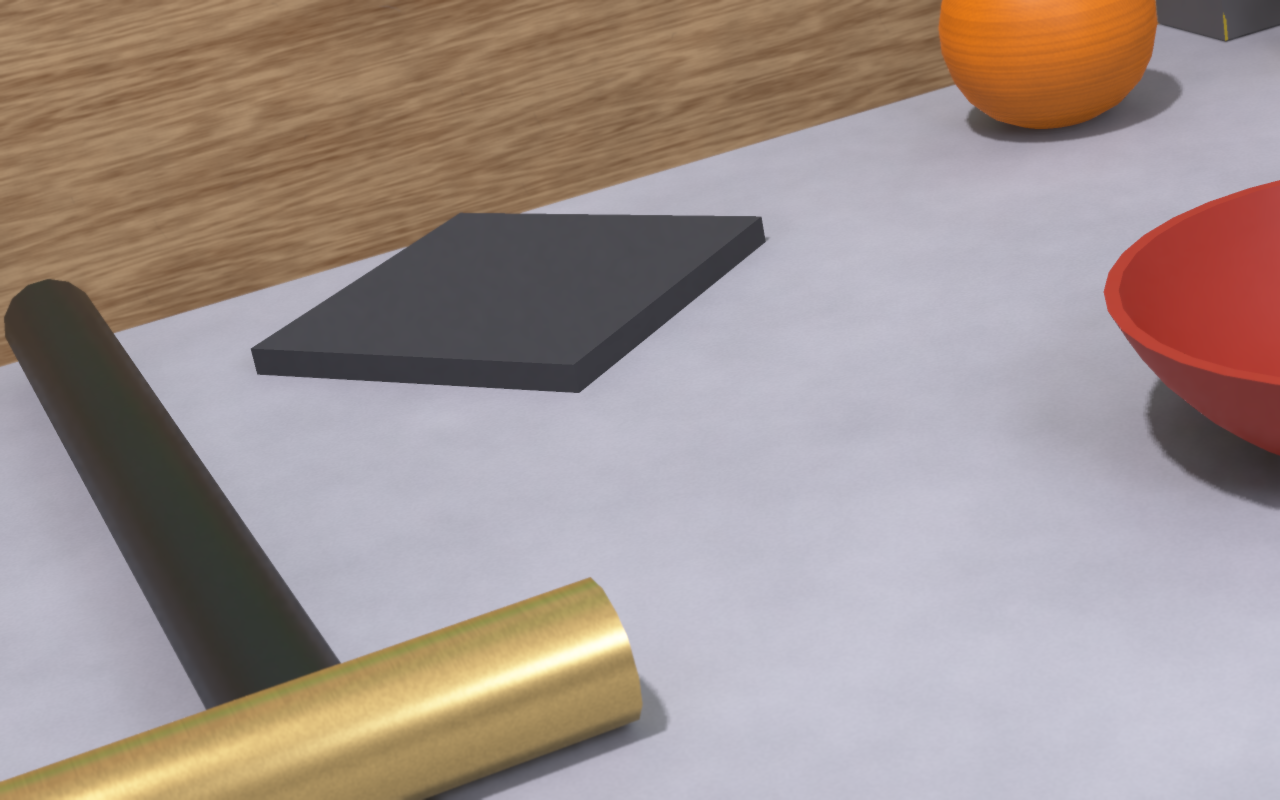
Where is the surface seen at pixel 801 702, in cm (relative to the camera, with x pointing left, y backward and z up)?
(-2.8, -42.3, -5.3)

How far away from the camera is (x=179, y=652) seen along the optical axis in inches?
17.73

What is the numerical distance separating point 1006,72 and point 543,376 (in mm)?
178

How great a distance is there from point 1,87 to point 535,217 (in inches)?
15.24

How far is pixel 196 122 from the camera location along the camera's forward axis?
101.8cm

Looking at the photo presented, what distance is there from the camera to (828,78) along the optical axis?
3.688 ft

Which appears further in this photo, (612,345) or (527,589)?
(612,345)

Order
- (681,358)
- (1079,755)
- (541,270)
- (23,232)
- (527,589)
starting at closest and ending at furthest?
(1079,755) < (527,589) < (681,358) < (541,270) < (23,232)

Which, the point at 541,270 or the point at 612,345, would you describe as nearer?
the point at 612,345

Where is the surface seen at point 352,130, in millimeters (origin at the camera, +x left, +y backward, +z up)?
(125, -1044, 117)

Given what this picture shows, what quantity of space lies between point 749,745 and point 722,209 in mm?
293

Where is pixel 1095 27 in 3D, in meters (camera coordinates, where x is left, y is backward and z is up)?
(-0.125, -0.663, 0.102)

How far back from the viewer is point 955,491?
489 millimetres

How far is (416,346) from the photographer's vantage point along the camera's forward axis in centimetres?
60.2

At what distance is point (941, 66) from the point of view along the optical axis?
1.145m

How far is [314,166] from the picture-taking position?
3.421 feet

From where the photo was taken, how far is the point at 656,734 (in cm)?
42.1

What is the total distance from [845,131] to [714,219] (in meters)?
0.095

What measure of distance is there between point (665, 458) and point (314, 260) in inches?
21.69

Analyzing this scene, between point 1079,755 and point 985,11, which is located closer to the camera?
point 1079,755

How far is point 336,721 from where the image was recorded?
0.398 meters

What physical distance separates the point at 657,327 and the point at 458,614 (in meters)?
0.145

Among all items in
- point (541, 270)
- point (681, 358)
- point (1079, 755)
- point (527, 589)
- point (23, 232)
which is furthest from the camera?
point (23, 232)
